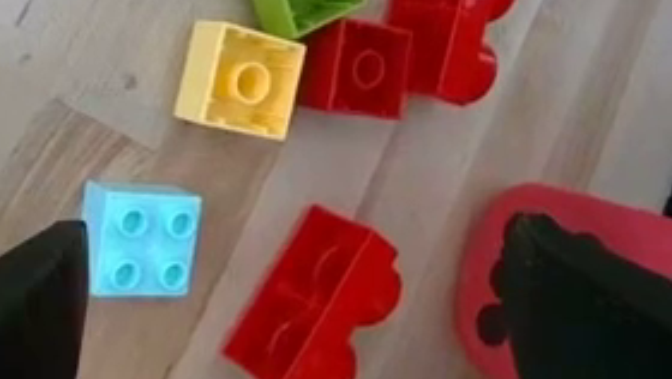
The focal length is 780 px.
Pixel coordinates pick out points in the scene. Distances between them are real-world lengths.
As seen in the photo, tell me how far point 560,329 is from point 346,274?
17.4 centimetres

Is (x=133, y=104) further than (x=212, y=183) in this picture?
No

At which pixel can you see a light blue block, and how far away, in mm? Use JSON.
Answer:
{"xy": [140, 243], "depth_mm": 230}

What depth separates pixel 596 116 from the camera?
1.250ft

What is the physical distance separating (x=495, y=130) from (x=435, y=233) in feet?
0.169

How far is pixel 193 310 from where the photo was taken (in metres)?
0.269

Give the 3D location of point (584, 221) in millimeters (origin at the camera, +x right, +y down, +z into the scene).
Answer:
(89, 11, 304)

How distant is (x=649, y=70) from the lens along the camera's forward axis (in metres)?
0.399

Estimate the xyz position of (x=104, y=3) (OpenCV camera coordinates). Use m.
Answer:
(-0.071, -0.057, 0.226)

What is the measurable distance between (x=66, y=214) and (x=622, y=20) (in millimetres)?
275

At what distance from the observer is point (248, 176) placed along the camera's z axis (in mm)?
271

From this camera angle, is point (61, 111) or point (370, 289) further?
point (370, 289)

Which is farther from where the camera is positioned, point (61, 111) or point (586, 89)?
point (586, 89)

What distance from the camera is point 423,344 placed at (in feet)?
1.119

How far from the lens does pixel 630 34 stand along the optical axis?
1.261ft

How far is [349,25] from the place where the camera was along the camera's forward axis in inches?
10.24

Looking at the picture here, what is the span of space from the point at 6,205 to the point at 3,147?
0.017 metres

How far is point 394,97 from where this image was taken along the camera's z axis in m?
0.274
